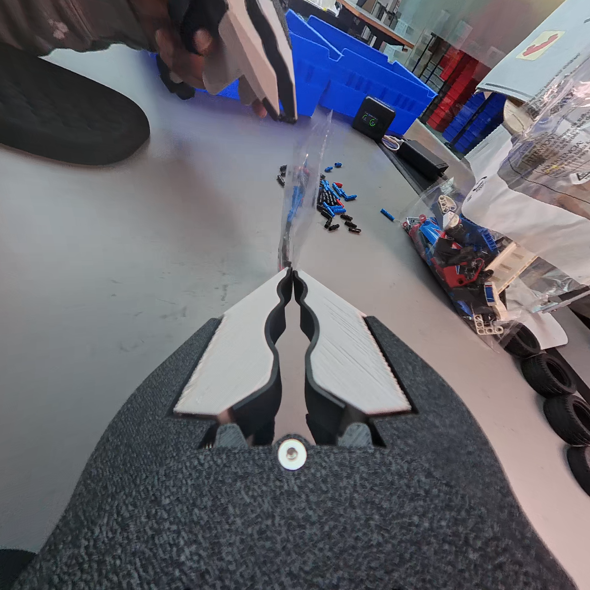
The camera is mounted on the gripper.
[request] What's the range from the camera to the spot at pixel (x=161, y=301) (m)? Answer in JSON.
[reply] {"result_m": 0.175}
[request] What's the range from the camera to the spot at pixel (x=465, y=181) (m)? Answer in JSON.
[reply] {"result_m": 0.291}
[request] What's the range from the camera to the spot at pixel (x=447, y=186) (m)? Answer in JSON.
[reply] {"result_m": 0.308}
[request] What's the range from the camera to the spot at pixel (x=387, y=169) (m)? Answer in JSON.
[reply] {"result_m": 0.485}
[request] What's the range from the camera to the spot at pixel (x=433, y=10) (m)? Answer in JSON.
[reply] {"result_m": 3.868}
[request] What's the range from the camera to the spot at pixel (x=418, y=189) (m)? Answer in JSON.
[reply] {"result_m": 0.484}
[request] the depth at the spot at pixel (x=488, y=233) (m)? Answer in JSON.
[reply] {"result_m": 0.258}
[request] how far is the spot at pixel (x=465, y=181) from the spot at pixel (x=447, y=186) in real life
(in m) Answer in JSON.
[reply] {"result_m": 0.020}
